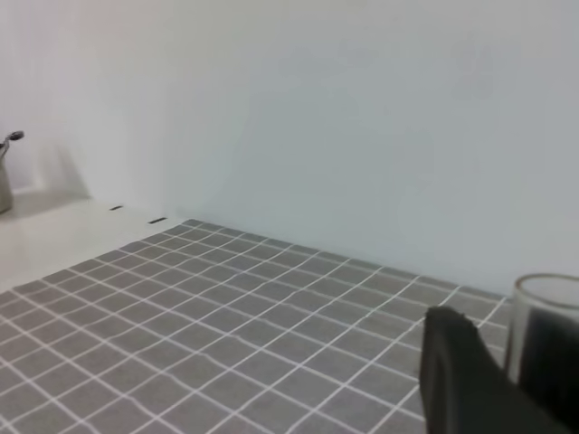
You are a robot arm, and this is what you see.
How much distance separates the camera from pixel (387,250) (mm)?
650
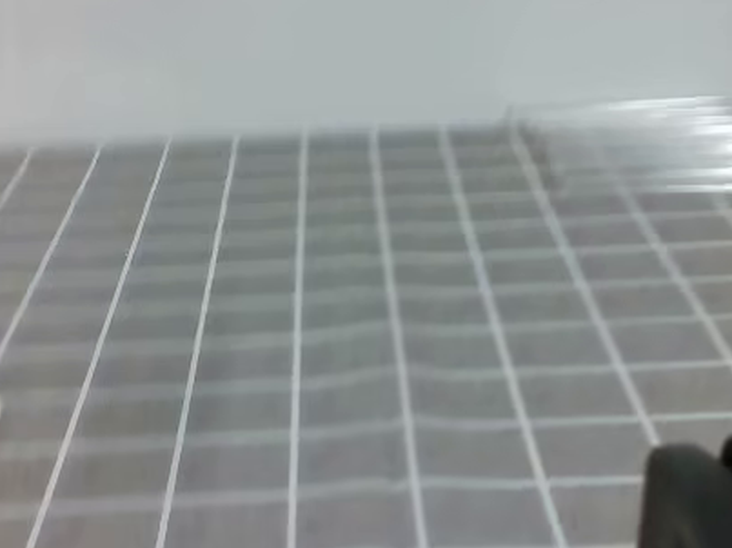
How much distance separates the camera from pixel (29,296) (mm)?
562
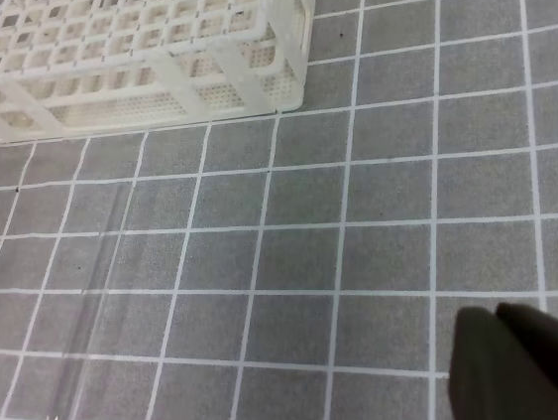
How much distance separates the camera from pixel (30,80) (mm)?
383
